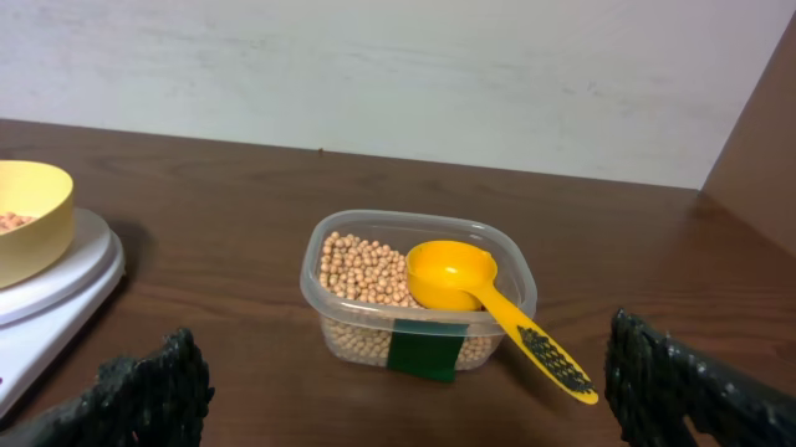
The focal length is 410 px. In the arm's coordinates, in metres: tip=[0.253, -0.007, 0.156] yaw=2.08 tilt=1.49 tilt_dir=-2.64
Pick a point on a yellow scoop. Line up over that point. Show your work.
Yellow scoop: pixel (452, 267)
Where the gripper would land: below the image
Error right in the image ≈ 0.053 m
Error up in the image ≈ 0.179 m
Image right, in the arm's axes = (cos(yaw), sin(yaw)) = (cos(2.08), sin(2.08)) = (-0.487, 0.873)
Image up, in the arm's axes = (-sin(yaw), cos(yaw)) = (-0.873, -0.487)
Move = error right × image right + error up × image up = 0.053 × (-0.487, 0.873) + 0.179 × (-0.873, -0.487) = (-0.182, -0.041) m
New position = tip + move = (0.253, -0.007) + (-0.182, -0.041) = (0.071, -0.048) m
Distance to move = √((-0.182)² + (-0.041)²) = 0.187 m
Lined up to begin with (within 0.02 m)? 0.187 ≥ 0.02, so no
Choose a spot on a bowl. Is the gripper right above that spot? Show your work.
Bowl: pixel (37, 185)
Where the gripper would land: below the image
Error right in the image ≈ -0.268 m
Error up in the image ≈ 0.214 m
Image right, in the arm's axes = (cos(yaw), sin(yaw)) = (cos(2.08), sin(2.08)) = (-0.487, 0.873)
Image up, in the arm's axes = (-sin(yaw), cos(yaw)) = (-0.873, -0.487)
Move = error right × image right + error up × image up = -0.268 × (-0.487, 0.873) + 0.214 × (-0.873, -0.487) = (-0.056, -0.338) m
New position = tip + move = (0.253, -0.007) + (-0.056, -0.338) = (0.197, -0.345) m
Distance to move = √((-0.056)² + (-0.338)²) = 0.343 m
Lined up (within 0.02 m)? 0.343 ≥ 0.02, so no
